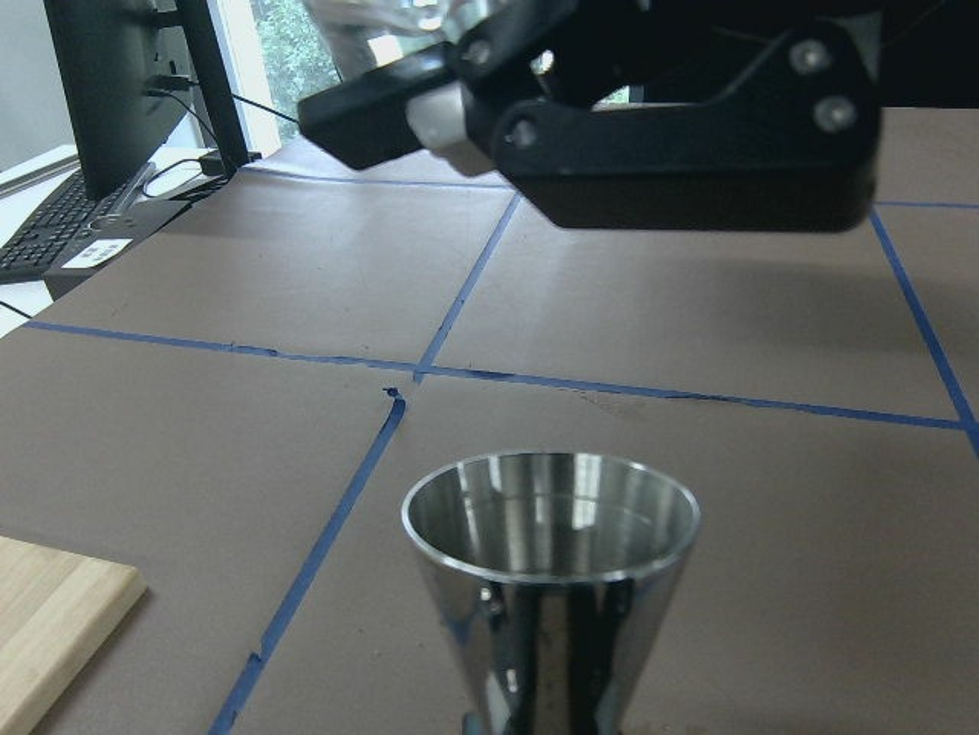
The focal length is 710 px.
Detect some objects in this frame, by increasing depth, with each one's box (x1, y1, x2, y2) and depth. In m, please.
light wooden board: [0, 536, 145, 735]; 0.381 m
black computer monitor: [44, 0, 248, 199]; 0.869 m
black keyboard: [0, 170, 145, 283]; 1.127 m

